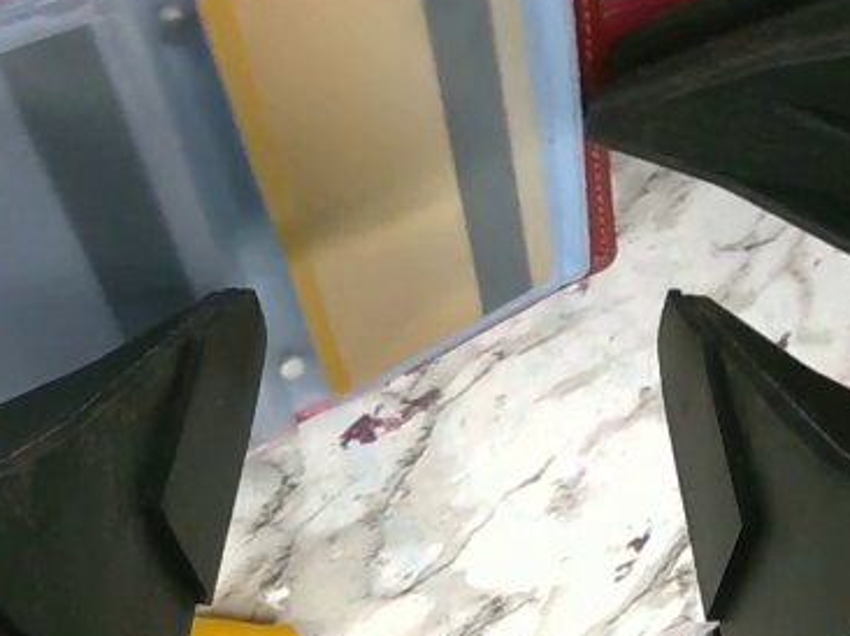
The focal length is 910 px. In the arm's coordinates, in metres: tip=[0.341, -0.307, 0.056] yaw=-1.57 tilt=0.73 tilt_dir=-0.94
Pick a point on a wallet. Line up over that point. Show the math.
Wallet: at (298, 84)
Where the gripper would land: (387, 254)
Error right in the picture ≈ -0.013 m
Error up in the picture ≈ 0.035 m
Picture right, in the arm's axes = (cos(yaw), sin(yaw)) = (cos(-1.57), sin(-1.57)) = (0.001, -1.000)
Picture up, in the arm's axes = (-sin(yaw), cos(yaw)) = (1.000, 0.001)
Move = error right × picture right + error up × picture up = -0.013 × (0.001, -1.000) + 0.035 × (1.000, 0.001) = (0.035, 0.013) m
New position = tip + move = (0.341, -0.307) + (0.035, 0.013) = (0.376, -0.294) m
Distance to move = √(0.035² + 0.013²) = 0.037 m
Lined up to begin with (within 0.02 m)? 0.037 ≥ 0.02, so no
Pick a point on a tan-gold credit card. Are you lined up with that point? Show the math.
Tan-gold credit card: at (370, 47)
Where the gripper would land: (387, 254)
Error right in the picture ≈ 0.000 m
Error up in the picture ≈ 0.039 m
Picture right, in the arm's axes = (cos(yaw), sin(yaw)) = (cos(-1.57), sin(-1.57)) = (0.001, -1.000)
Picture up, in the arm's axes = (-sin(yaw), cos(yaw)) = (1.000, 0.001)
Move = error right × picture right + error up × picture up = 0.000 × (0.001, -1.000) + 0.039 × (1.000, 0.001) = (0.039, 0.000) m
New position = tip + move = (0.341, -0.307) + (0.039, 0.000) = (0.380, -0.307) m
Distance to move = √(0.039² + 0.000²) = 0.039 m
Lined up (within 0.02 m)? 0.039 ≥ 0.02, so no
